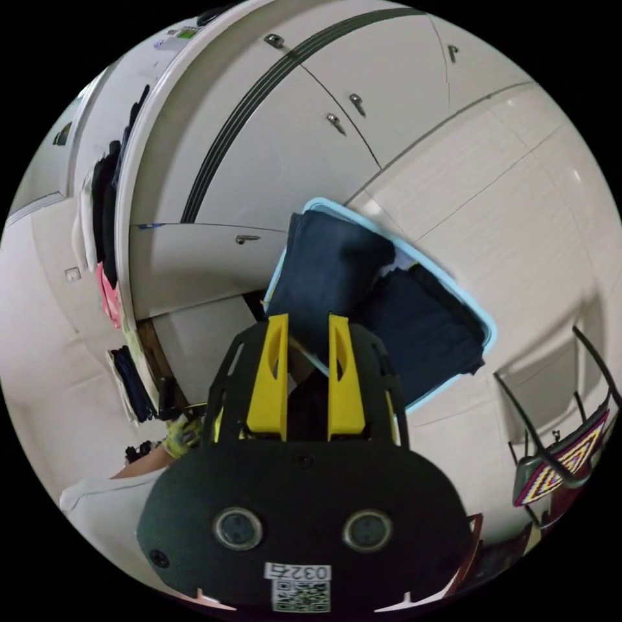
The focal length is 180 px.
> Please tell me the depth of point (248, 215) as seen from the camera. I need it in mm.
Roughly 358 millimetres from the viewpoint.
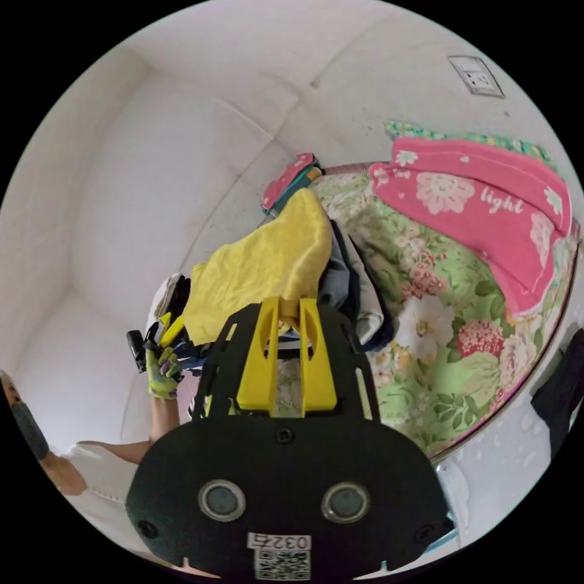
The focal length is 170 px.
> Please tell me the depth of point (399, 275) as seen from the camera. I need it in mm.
Roughly 249 millimetres from the viewpoint.
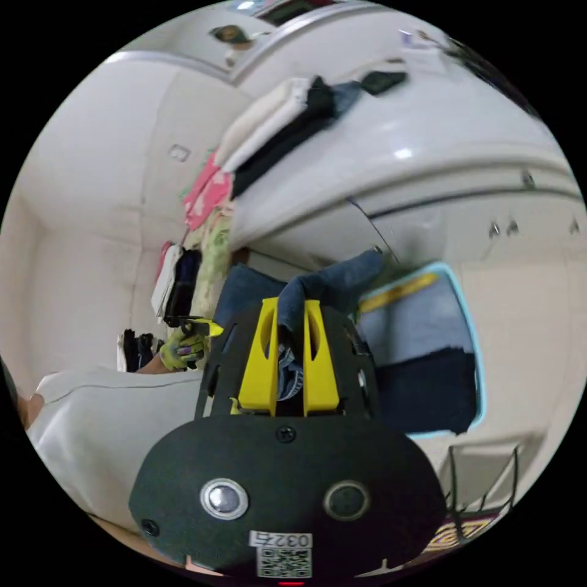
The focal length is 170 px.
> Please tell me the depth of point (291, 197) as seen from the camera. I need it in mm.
Roughly 286 millimetres from the viewpoint.
